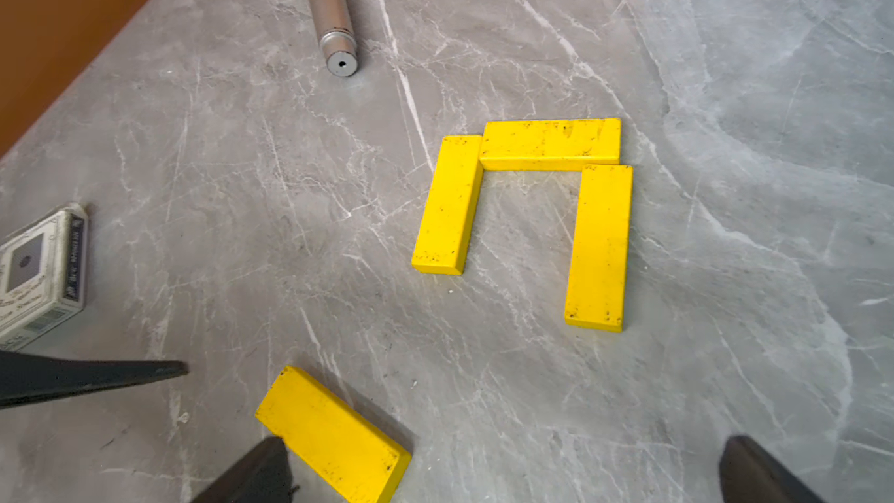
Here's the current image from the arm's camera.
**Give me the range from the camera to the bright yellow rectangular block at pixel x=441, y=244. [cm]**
26.8 cm or so.

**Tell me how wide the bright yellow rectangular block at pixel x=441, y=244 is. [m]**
My estimate is 0.032 m.

